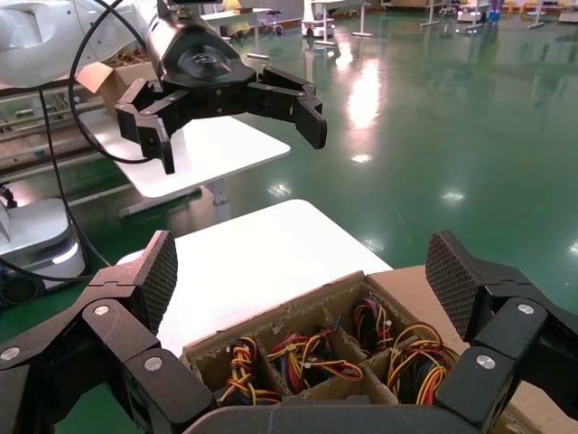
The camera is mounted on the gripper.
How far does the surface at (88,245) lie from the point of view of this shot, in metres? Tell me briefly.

I'd estimate 2.09 m.

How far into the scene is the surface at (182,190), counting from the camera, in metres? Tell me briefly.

Somewhere near 1.32 m.

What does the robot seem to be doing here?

Probably picking wire bundles from a box

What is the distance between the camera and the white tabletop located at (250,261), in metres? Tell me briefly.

Roughly 0.99 m from the viewpoint.

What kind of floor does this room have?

A shiny green floor

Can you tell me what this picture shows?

A robot gripper's black fingers are over a divided cardboard box of bundled colourful wires, with another robot arm and white tables in a large green-floored room.

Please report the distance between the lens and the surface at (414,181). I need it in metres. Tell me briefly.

I'd estimate 2.56 m.

